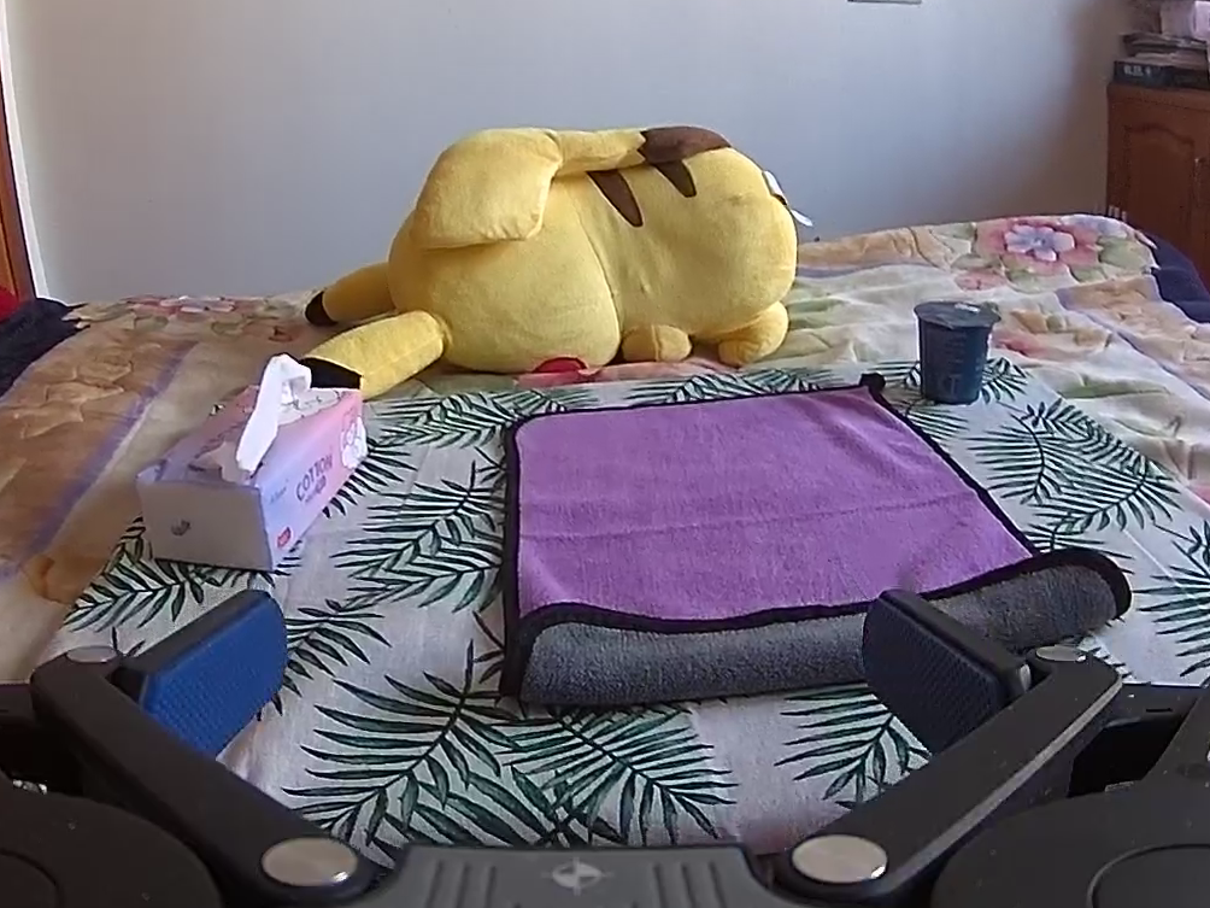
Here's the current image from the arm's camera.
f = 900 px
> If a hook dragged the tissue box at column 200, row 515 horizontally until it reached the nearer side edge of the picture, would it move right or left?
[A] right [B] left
B
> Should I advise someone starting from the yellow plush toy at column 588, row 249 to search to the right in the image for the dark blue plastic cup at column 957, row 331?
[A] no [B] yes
B
